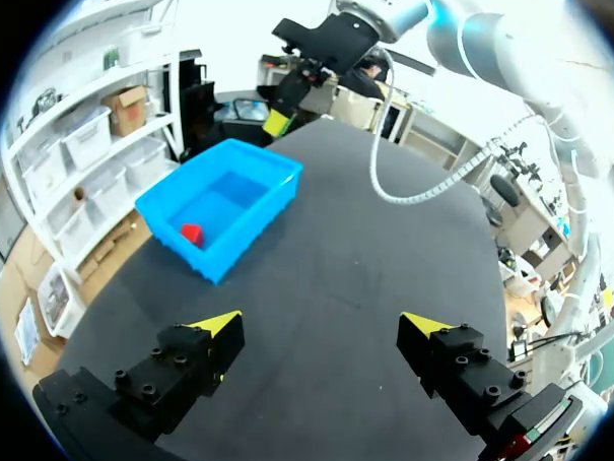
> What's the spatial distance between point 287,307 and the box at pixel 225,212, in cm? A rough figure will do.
About 19 cm.
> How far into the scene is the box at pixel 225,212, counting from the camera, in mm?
About 341 mm.
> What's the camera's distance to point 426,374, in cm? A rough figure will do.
About 6 cm.
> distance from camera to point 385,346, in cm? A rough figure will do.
About 24 cm.
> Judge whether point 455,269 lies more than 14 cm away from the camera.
Yes.
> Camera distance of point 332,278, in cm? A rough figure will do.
About 29 cm.
